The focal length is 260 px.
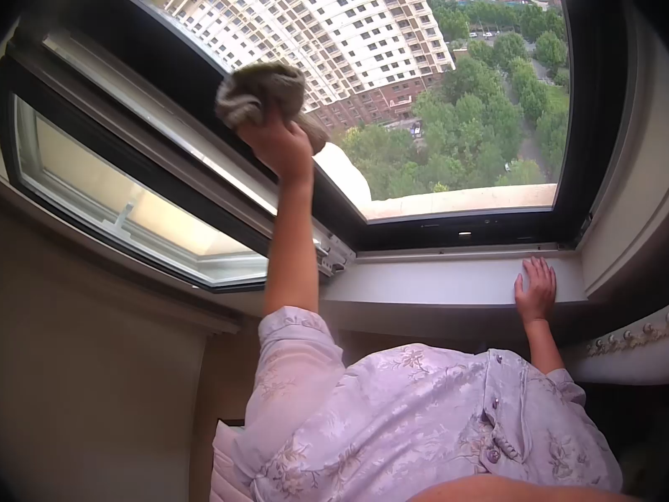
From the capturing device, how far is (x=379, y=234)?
617 mm

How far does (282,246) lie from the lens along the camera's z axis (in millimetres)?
364

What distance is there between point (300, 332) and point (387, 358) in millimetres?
112

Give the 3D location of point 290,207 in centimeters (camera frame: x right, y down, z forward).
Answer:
(-6.2, -6.2, 36.0)

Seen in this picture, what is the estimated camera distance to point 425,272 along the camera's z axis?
577 millimetres

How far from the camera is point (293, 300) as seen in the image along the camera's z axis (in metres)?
0.359

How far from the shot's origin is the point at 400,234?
0.605 meters

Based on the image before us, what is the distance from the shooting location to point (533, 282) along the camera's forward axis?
404 mm

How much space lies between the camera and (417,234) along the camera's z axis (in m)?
0.587

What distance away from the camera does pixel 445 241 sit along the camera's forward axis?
0.569 m

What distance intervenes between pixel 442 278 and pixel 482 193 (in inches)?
11.44

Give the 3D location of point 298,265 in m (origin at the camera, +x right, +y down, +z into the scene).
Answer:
(-0.052, 0.020, 0.367)

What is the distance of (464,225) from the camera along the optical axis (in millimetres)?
541

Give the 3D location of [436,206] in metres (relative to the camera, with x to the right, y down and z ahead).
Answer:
(0.284, -0.126, 0.674)
